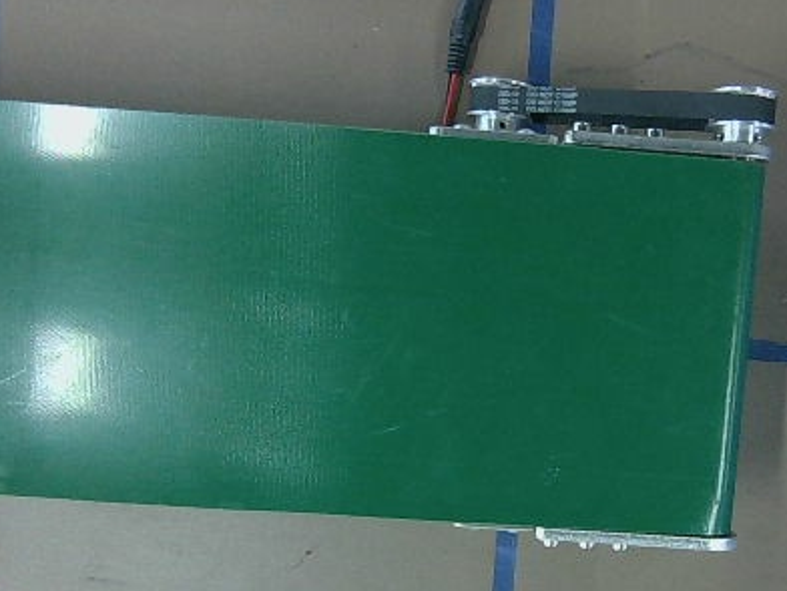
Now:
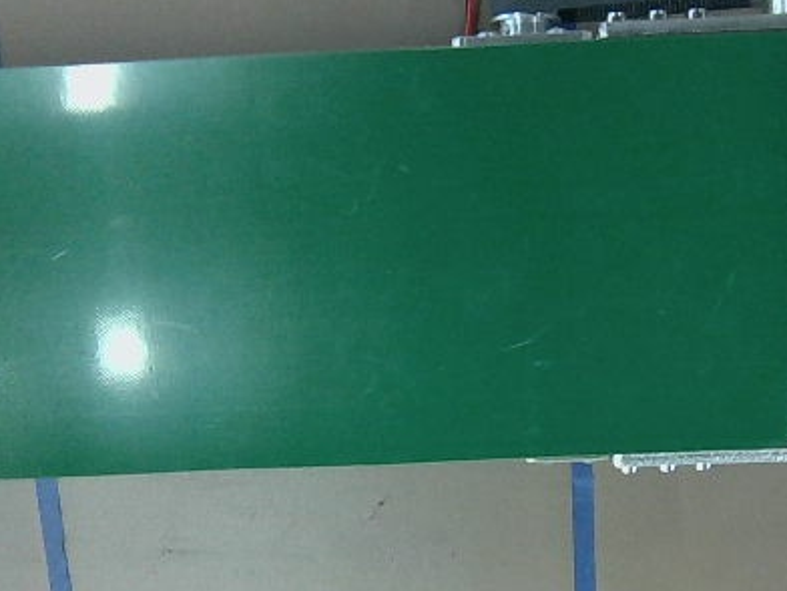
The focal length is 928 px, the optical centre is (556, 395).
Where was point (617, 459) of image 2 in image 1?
[539, 531]
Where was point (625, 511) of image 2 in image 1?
[542, 583]
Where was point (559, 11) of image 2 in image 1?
[531, 113]
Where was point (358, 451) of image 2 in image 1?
[293, 499]
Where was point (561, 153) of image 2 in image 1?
[517, 243]
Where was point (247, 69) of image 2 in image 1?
[234, 132]
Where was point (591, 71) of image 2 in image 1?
[553, 173]
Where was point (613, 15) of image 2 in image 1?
[579, 124]
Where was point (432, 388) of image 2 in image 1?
[372, 447]
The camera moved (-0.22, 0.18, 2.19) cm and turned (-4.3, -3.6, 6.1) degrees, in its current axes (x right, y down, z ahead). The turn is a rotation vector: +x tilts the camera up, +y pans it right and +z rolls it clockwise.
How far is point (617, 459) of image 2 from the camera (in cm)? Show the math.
Match in image 1: (539, 531)
Lens distortion: small
Corrected for the turn = (539, 531) rotated by (4.3, 3.6, -6.1) degrees = (608, 459)
Disparity in x = 608 − 617 = -9 px, too small to triangulate
Depth ≈ 34.9 cm
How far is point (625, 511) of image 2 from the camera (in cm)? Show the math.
Match in image 1: (542, 583)
Lens distortion: small
Corrected for the turn = (542, 583) rotated by (4.3, 3.6, -6.1) degrees = (616, 509)
Disparity in x = 616 − 625 = -9 px, too small to triangulate
Depth ≈ 42.7 cm
